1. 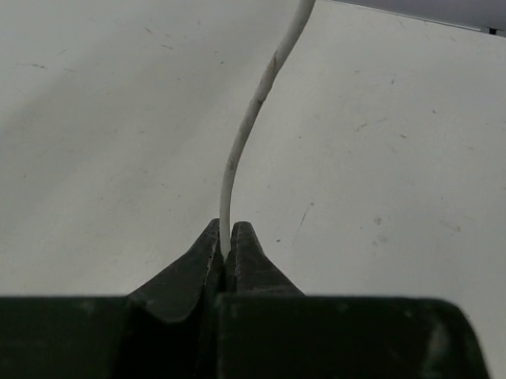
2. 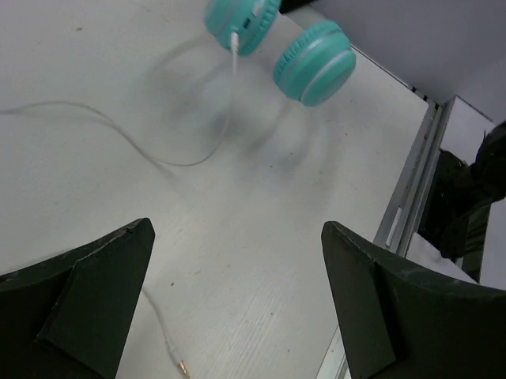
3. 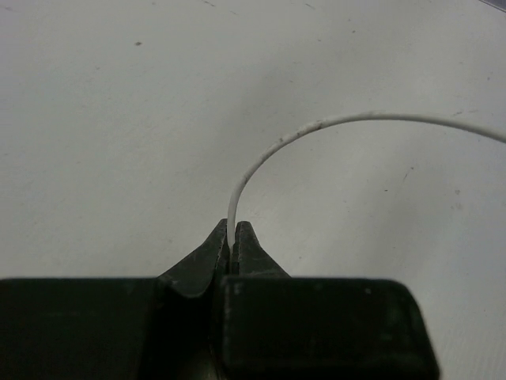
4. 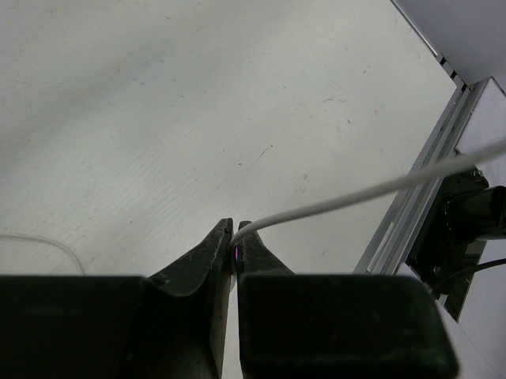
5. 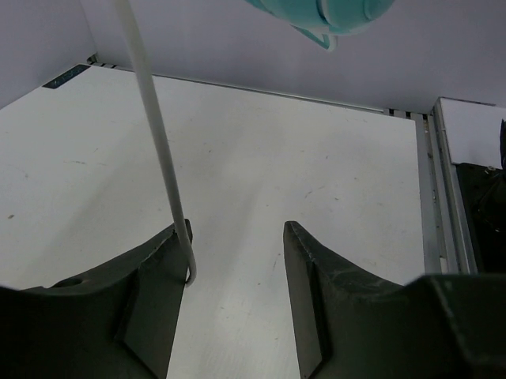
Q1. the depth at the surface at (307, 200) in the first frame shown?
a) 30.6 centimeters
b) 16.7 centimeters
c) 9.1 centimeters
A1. a)

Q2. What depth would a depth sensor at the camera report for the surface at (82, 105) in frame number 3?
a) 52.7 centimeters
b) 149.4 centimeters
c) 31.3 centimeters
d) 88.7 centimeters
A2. c)

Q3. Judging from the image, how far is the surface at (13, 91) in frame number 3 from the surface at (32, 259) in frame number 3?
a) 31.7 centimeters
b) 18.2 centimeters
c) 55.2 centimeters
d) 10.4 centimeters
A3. b)

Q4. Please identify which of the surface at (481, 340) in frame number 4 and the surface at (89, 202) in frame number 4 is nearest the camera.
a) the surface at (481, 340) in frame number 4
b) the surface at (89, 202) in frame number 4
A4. b)

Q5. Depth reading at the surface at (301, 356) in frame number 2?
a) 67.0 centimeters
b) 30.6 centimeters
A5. b)

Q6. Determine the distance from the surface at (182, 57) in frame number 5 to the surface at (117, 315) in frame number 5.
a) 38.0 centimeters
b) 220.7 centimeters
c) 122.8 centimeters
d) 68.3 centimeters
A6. d)

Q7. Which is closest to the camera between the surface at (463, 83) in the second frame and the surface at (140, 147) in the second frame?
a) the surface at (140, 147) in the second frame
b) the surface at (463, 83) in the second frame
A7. a)

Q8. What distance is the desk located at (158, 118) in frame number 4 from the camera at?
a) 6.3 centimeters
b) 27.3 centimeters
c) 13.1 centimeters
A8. b)

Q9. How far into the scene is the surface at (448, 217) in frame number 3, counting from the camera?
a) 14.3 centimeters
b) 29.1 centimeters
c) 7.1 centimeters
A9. b)

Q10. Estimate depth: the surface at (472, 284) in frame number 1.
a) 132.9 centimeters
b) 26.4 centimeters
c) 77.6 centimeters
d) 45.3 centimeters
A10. b)

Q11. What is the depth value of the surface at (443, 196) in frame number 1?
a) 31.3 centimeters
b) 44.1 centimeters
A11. a)

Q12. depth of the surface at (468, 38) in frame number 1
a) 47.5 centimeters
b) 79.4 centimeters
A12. a)

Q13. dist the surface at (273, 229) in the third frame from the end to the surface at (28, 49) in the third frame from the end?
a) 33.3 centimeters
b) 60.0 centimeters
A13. a)

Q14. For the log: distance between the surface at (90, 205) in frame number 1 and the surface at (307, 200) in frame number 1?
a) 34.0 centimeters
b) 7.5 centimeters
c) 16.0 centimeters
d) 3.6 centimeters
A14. c)

